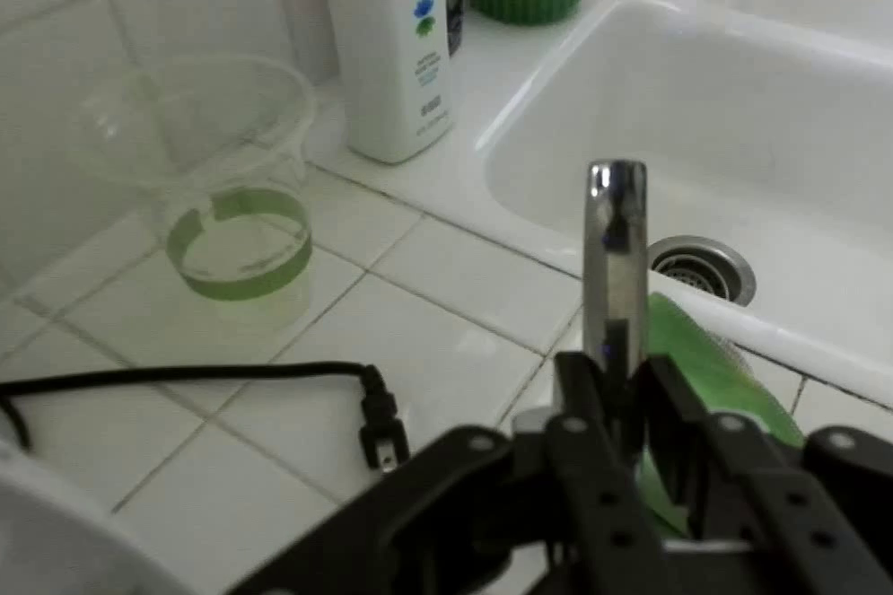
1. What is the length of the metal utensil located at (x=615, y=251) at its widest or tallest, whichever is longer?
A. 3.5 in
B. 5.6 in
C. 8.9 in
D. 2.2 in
D
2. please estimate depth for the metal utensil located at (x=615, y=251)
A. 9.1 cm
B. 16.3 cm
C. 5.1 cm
B
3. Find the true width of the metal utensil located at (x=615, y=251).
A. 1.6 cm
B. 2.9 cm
A
